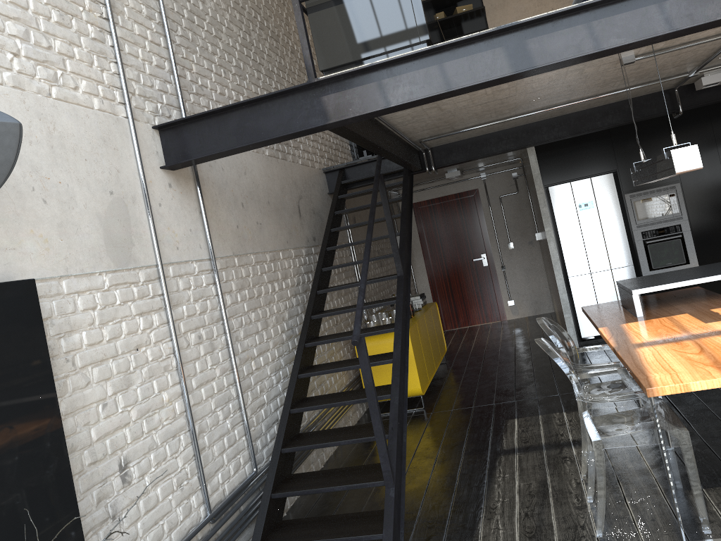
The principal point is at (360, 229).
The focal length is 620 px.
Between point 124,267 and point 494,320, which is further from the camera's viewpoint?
point 494,320

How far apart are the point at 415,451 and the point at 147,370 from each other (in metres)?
2.53

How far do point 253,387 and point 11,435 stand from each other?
205 centimetres

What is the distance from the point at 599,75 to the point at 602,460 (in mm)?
2786

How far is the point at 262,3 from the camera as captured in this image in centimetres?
585

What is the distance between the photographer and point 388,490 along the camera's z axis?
127 inches

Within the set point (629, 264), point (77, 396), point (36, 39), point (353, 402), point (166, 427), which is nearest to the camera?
point (77, 396)

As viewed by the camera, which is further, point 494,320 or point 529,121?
point 494,320

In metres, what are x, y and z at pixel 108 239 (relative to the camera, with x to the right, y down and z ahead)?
(-1.17, 0.04, 2.90)

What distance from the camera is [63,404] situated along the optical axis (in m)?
2.42

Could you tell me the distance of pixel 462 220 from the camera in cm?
1042

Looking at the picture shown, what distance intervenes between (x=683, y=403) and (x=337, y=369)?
8.51 ft

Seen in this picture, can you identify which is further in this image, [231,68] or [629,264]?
[629,264]

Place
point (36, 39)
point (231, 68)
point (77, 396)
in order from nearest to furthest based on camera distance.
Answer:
1. point (77, 396)
2. point (36, 39)
3. point (231, 68)

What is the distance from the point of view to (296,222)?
5.46m

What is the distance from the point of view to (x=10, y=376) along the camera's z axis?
2.10 m

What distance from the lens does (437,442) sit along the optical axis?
4.85m

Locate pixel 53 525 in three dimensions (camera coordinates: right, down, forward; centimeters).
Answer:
(-105, 101, 214)

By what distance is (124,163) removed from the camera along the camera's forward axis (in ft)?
10.3

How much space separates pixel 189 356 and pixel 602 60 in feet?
10.4

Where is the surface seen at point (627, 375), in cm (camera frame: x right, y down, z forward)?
(143, 78, 335)

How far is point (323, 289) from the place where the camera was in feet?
16.0

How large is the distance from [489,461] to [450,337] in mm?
5444
